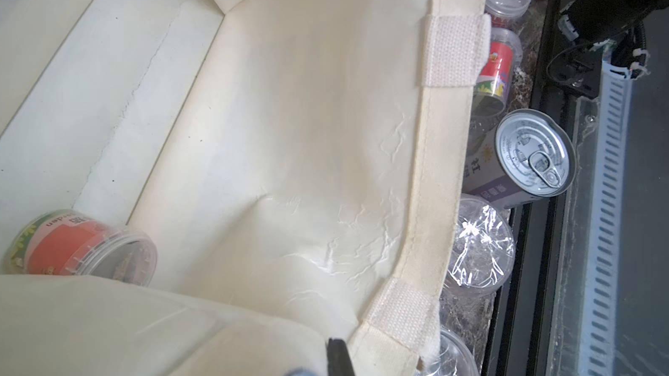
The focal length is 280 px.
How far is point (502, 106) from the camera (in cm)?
30.1
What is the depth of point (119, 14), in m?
0.268
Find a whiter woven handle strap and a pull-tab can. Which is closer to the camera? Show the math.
Whiter woven handle strap: at (457, 36), depth ~ 14.2 cm
Pull-tab can: at (522, 167), depth ~ 23.7 cm
Comparison: 14.2 < 23.7
Closer: whiter woven handle strap
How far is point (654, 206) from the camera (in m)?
0.340
